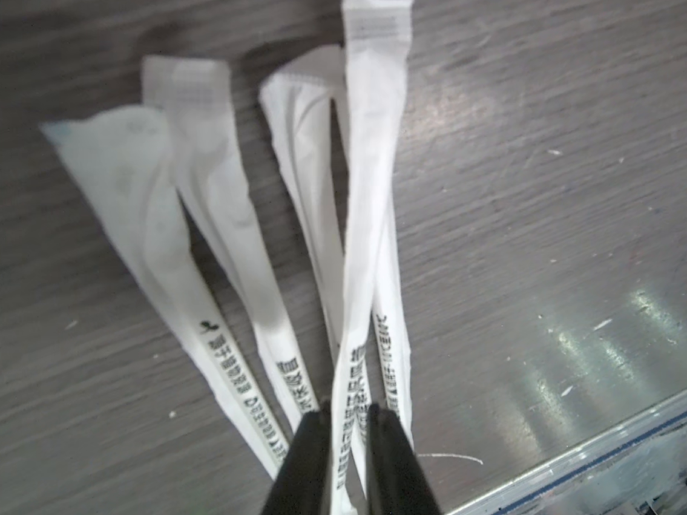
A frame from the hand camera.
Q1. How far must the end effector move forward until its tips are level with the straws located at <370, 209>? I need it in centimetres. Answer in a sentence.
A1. In the gripper's forward direction, the gap from the tips to the straws located at <370, 209> measures 1.2 centimetres.

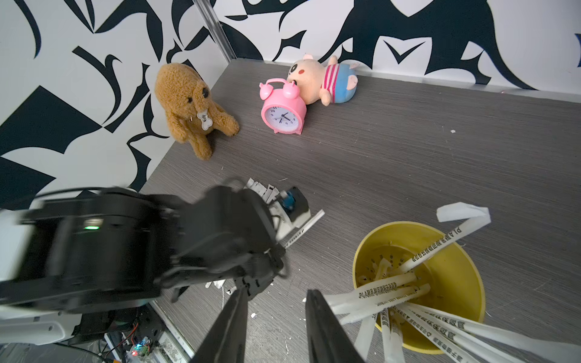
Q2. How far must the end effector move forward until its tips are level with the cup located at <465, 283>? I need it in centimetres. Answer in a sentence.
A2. In the gripper's forward direction, the gap from the tips to the cup located at <465, 283> measures 8.3 centimetres.

